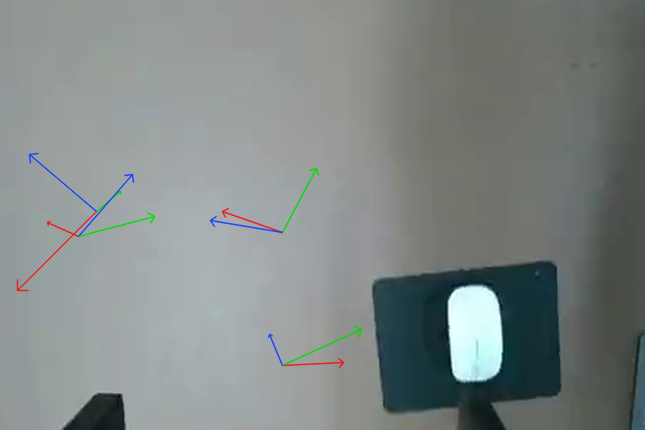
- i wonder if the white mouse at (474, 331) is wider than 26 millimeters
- Yes.
